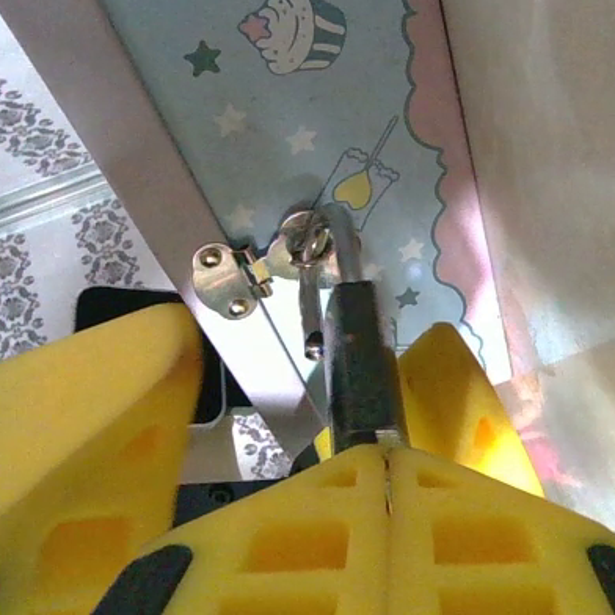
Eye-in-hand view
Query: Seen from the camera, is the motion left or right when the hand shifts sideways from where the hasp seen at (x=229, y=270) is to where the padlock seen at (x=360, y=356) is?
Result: right
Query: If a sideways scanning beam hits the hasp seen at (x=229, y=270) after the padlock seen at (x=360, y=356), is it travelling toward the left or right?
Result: left
